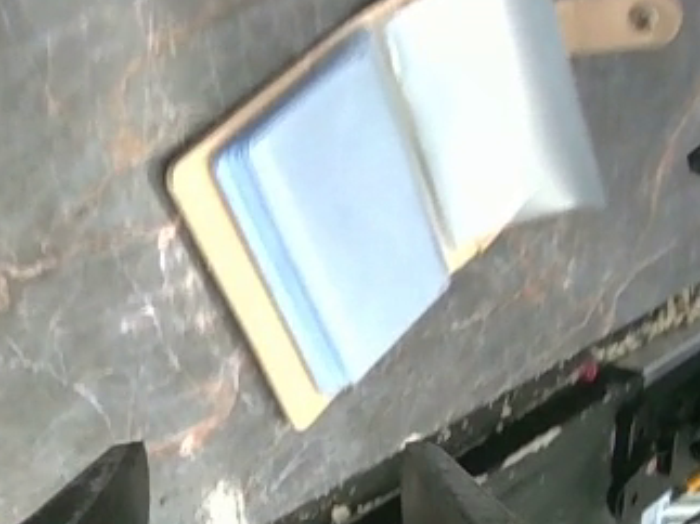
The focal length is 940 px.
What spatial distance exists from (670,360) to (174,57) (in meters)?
0.36

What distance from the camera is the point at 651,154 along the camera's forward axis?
44.6 cm

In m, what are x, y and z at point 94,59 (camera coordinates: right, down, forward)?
(-0.063, -0.049, 0.231)

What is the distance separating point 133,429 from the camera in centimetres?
26.3

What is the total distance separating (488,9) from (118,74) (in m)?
0.13

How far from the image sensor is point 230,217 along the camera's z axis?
26.6cm

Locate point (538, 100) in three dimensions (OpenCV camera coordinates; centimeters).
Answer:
(6.0, -5.1, 31.3)

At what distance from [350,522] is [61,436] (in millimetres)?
144

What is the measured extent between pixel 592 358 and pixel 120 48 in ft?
0.97

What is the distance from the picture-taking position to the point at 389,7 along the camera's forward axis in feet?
0.97

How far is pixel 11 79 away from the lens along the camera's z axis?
217mm

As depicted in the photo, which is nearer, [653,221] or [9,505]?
[9,505]

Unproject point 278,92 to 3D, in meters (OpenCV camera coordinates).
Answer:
(-0.021, -0.048, 0.274)

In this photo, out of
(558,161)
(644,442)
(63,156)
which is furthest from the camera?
(644,442)

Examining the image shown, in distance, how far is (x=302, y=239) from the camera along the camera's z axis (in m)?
0.28

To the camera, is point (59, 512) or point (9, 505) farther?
point (9, 505)

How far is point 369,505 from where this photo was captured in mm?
359

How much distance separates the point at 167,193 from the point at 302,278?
0.05 metres

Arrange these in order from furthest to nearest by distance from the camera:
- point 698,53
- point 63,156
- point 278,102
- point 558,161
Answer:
1. point 698,53
2. point 558,161
3. point 278,102
4. point 63,156

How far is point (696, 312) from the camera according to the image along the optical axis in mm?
525

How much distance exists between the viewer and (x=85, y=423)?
0.25m

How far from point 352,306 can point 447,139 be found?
66 millimetres

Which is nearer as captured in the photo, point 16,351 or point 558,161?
point 16,351
